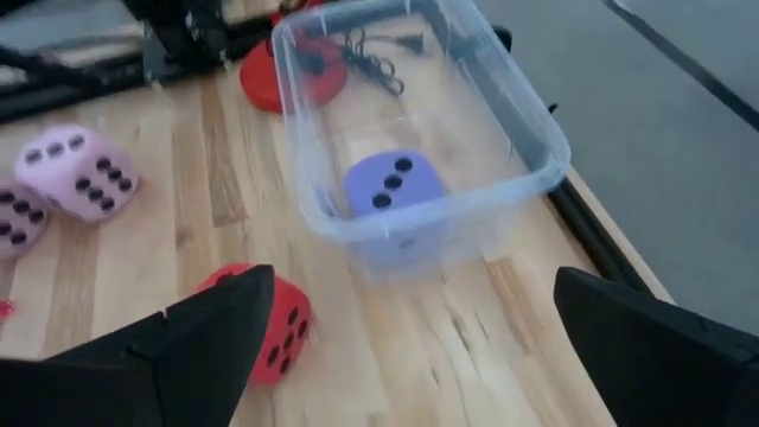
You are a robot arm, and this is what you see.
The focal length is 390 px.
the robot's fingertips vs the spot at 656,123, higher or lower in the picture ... lower
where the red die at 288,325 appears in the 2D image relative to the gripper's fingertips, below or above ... below
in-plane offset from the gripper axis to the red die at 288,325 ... left 8.6 cm / down 13.9 cm
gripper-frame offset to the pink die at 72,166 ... left 33.0 cm / down 3.7 cm / forward 29.3 cm
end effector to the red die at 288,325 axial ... 16.7 cm
